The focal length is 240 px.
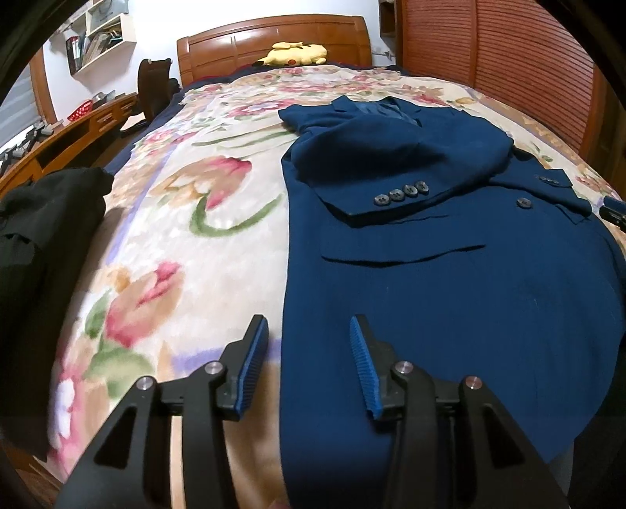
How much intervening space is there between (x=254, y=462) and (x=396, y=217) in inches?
7.50

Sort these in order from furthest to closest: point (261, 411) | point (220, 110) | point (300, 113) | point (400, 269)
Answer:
point (220, 110) > point (300, 113) > point (400, 269) > point (261, 411)

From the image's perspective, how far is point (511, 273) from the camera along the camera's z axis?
126 mm

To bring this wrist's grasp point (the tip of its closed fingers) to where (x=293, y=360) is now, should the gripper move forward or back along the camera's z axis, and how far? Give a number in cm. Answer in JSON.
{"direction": "back", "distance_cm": 2.4}

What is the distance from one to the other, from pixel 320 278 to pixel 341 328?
0.113ft

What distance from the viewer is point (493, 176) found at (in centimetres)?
21.8

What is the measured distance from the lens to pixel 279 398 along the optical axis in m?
0.099

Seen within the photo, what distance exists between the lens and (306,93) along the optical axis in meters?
0.683

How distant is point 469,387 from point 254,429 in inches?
3.60

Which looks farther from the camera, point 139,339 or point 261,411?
point 139,339

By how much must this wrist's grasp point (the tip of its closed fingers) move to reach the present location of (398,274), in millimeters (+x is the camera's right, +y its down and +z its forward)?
(55, -26, 15)

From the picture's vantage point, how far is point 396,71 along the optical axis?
46.97 inches

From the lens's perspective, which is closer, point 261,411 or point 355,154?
point 261,411

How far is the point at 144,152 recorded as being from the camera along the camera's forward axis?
458 millimetres

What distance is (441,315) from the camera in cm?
12.0

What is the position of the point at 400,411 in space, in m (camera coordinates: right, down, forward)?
(0.028, 0.048, 0.061)

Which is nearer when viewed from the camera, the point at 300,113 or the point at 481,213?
the point at 481,213

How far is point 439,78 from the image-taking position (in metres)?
0.979

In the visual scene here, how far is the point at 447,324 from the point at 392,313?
3.3 centimetres

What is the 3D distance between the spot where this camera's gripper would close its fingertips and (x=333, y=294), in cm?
2.1

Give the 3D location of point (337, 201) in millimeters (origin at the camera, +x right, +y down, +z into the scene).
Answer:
(22, -49, 198)

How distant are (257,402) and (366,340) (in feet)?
0.195

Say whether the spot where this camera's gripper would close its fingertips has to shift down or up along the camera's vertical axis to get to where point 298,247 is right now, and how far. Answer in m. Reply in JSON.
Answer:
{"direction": "up", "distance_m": 0.043}

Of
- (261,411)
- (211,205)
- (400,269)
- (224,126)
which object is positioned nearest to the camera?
(261,411)

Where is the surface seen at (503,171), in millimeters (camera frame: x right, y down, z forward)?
(263, -120, 233)

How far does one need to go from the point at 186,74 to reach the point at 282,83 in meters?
0.913

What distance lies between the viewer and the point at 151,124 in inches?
30.10
